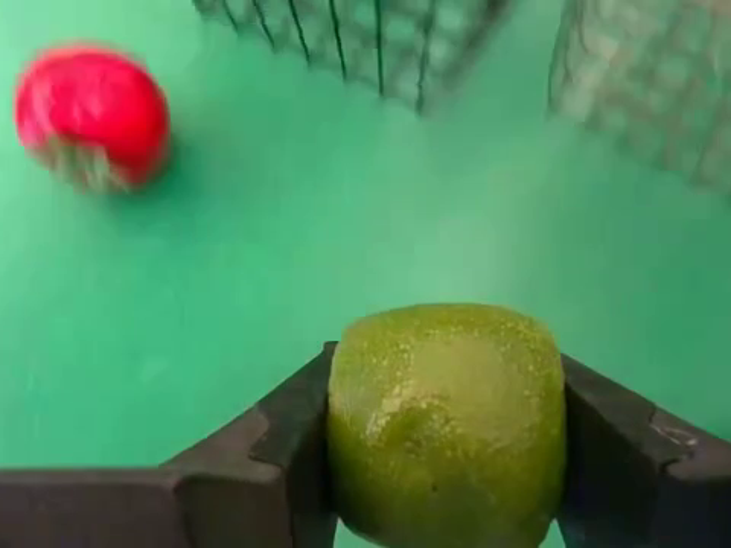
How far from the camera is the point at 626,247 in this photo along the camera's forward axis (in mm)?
281

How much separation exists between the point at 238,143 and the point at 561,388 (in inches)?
10.09

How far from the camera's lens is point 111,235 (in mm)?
277

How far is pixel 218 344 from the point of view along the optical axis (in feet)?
0.861

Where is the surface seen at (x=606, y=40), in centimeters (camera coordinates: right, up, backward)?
(16.0, 15.5, -31.6)

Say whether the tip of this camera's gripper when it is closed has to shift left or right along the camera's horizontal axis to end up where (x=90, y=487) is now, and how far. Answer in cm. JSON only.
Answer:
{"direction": "left", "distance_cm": 3.6}

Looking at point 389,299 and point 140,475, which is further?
point 389,299

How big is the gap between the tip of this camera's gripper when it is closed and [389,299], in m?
0.162

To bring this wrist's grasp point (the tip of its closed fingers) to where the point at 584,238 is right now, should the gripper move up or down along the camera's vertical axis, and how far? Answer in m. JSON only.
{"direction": "up", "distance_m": 0.041}

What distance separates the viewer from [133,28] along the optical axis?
0.312 m

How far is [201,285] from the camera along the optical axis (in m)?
0.270

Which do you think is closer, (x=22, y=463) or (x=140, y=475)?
(x=140, y=475)

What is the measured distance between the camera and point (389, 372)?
0.076 meters

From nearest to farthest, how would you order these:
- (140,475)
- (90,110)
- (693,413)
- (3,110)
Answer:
(140,475)
(90,110)
(693,413)
(3,110)

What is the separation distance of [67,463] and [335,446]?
0.230m

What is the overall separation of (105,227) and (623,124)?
1.031 ft

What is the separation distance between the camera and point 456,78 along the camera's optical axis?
12.09 inches

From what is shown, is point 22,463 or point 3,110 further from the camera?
point 3,110

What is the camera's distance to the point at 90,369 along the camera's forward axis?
25.8cm

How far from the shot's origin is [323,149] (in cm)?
29.3

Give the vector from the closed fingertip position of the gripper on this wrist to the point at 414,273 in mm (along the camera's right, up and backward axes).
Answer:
(11, 21, -166)

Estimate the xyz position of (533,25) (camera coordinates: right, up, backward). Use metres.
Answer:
(0.111, 0.165, -0.320)

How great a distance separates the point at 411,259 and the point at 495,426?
207 mm

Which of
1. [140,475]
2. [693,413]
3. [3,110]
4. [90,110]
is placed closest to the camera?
[140,475]

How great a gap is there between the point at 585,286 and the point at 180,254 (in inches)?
8.93

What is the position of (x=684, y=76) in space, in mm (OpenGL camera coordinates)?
(211, 131, -313)

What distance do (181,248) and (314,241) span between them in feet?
0.236
